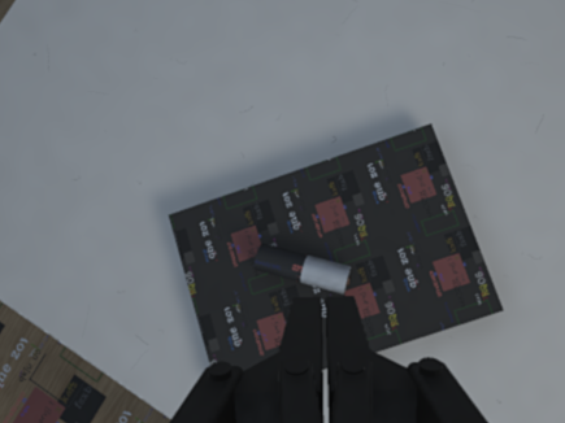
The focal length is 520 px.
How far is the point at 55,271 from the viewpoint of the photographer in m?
0.460

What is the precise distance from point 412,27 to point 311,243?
7.97 inches

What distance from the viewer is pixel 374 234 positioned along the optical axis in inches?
15.68

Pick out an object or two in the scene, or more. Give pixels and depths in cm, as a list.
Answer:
- book (346,221): 40.4 cm
- battery (303,267): 38.3 cm

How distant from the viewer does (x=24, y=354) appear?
1192 millimetres

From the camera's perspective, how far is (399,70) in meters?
0.431

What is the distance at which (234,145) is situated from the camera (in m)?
0.448

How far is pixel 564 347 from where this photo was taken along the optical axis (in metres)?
0.379

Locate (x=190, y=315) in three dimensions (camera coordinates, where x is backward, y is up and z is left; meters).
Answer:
(-0.434, -0.085, 0.074)

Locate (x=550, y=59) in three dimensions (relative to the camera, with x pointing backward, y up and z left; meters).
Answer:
(-0.411, 0.124, -0.218)

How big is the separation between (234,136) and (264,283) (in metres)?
0.129

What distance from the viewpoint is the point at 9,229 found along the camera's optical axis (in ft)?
1.552

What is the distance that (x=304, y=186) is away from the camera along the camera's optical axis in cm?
41.3
